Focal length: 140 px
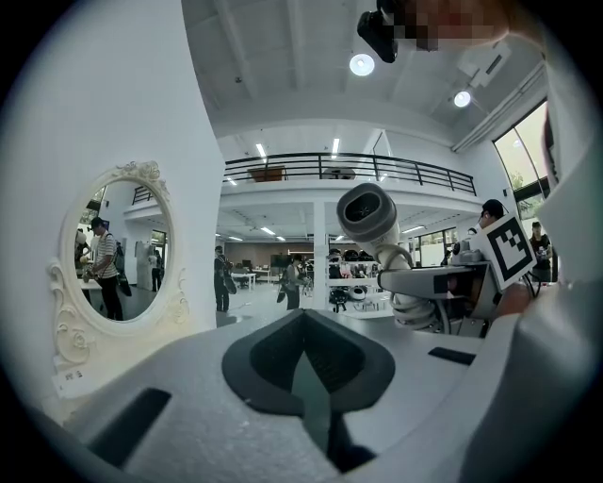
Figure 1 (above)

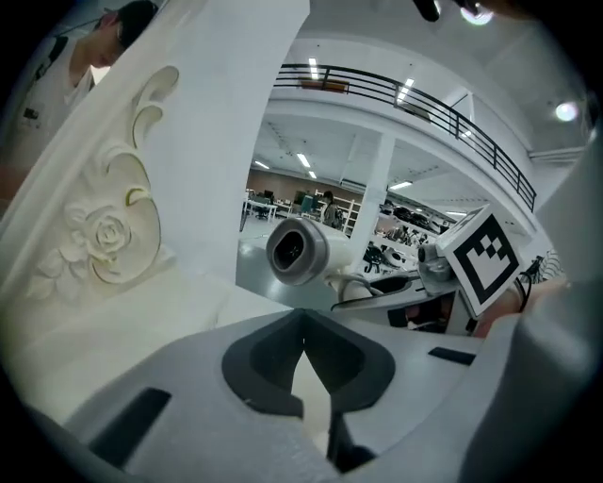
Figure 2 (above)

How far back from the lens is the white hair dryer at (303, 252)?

It's roughly 0.13 m from the lens.

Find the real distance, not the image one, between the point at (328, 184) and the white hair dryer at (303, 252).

~5.45 m

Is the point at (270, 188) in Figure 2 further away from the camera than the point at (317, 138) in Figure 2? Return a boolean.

true

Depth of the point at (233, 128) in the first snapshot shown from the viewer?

3.40 m from the camera.

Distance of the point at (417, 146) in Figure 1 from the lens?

3.32 m.

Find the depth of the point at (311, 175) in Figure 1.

Its depth is about 3.23 m.

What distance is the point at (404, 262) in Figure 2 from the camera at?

About 2.70 m from the camera.

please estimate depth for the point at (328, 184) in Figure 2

That's 5.06 m.

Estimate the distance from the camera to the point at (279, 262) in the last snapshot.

Approximately 0.14 m.

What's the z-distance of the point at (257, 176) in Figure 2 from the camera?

The point at (257, 176) in Figure 2 sits about 5.21 m away.

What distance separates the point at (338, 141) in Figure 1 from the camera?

Looks like 4.59 m.

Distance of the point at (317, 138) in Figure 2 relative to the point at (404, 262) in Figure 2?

About 3.37 m, straight-line.

